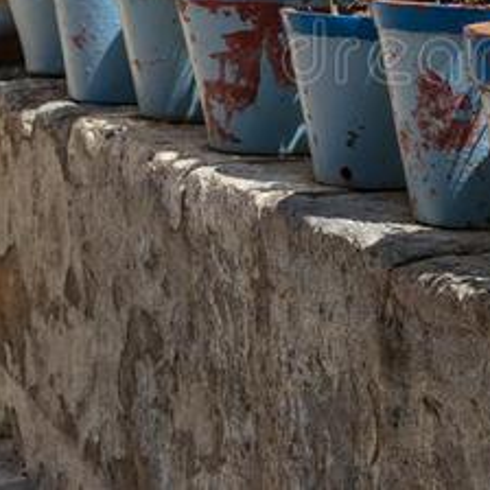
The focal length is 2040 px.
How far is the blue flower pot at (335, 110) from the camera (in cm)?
292.8
